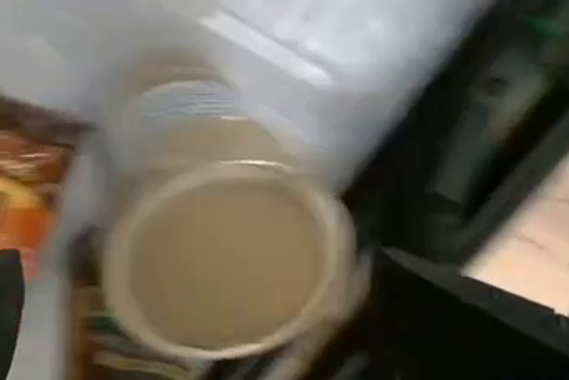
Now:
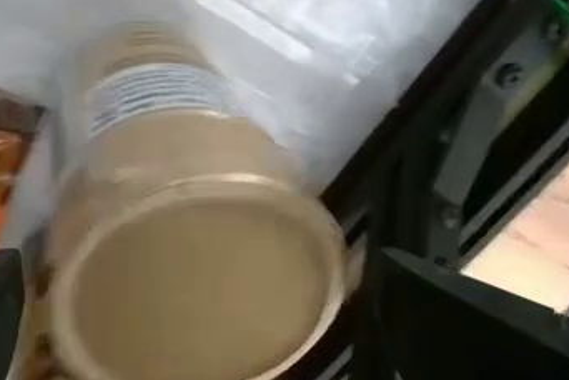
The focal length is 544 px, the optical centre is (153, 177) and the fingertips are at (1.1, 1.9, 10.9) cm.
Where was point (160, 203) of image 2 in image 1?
[192, 184]
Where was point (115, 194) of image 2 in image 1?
[157, 177]
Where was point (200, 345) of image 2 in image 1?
[224, 308]
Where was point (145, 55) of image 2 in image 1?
[176, 75]
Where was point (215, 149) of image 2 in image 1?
[235, 143]
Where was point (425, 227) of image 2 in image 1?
[426, 228]
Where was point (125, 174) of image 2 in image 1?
[164, 163]
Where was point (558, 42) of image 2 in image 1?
[541, 57]
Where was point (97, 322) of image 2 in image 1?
[145, 284]
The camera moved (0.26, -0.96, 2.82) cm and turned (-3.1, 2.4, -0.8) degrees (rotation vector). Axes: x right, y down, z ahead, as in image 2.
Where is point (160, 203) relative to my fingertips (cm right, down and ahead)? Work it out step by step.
Same point in image 1: (192, 184)
Lens distortion: small
Corrected for the turn = (192, 184) rotated by (3.1, -2.4, 0.8) degrees = (169, 155)
Parallax in y = 155 - 203 = -48 px
Pixels from centre = 155 - 177 = -22 px
Depth = (focal length * move down - pixels from centre * move ahead) / parallax = (544 * (-0.96) - (-22) * 2.82) / (-48) = (-522.24 - (-62.04)) / (-48) = -460.2 / (-48) = 9.6 cm
Right of the camera = (x - centre x) * depth / focal length = (160 - 153) * 9.6 / 544 = 0.1 cm
Down from the camera = (y - centre y) * depth / focal length = (203 - 177) * 9.6 / 544 = 0.5 cm
Offset = (right, down, depth) - fingertips = (0.1, 0.5, 9.6) - (1.1, 1.9, 10.9) = (-1.0, -1.4, -1.3) cm
If I closed now, would that point be between the fingertips? maybe
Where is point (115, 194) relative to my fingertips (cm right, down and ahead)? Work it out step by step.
Same point in image 1: (157, 177)
Lens distortion: small
Corrected for the turn = (157, 177) rotated by (3.1, -2.4, 0.8) degrees = (134, 147)
Parallax in y = 147 - 194 = -47 px
Pixels from centre = 147 - 177 = -30 px
Depth = (focal length * move down - pixels from centre * move ahead) / parallax = (544 * (-0.96) - (-30) * 2.82) / (-47) = (-522.24 - (-84.6)) / (-47) = -437.64 / (-47) = 9.3 cm
Right of the camera = (x - centre x) * depth / focal length = (115 - 153) * 9.3 / 544 = -0.6 cm
Down from the camera = (y - centre y) * depth / focal length = (194 - 177) * 9.3 / 544 = 0.3 cm
Offset = (right, down, depth) - fingertips = (-0.6, 0.3, 9.3) - (1.1, 1.9, 10.9) = (-1.7, -1.6, -1.6) cm
If I closed now, would that point be between the fingertips? no
